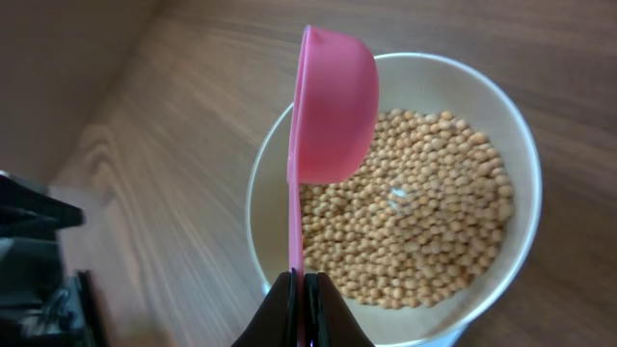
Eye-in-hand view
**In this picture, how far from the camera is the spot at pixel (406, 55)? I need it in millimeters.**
184 mm

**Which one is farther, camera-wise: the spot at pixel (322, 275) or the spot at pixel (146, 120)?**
the spot at pixel (146, 120)

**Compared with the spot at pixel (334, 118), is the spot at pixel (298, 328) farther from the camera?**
no

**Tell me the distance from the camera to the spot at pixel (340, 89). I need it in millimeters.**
120 mm

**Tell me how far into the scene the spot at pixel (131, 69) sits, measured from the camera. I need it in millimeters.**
706 mm

